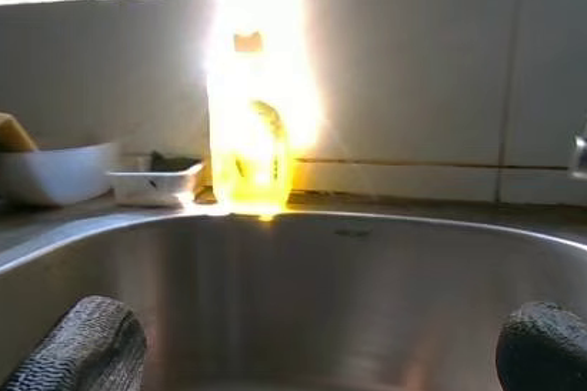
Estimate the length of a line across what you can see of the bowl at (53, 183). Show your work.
True size ≈ 5.4 cm
Endpoints: (51, 150), (55, 206)
Size in the image = √((55 - 51)² + (206 - 150)²) = 56 px
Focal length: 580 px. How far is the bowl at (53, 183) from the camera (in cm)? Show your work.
Distance from the camera = focal length · true size / size in the image = 580 · 5.4 / 56 = 55.9 cm
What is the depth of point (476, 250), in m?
0.47
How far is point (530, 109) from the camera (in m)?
0.49
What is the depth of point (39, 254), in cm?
43.6
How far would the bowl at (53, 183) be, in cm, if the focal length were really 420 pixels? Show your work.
Distance from the camera = focal length · true size / size in the image = 420 · 5.4 / 56 = 40.5 cm
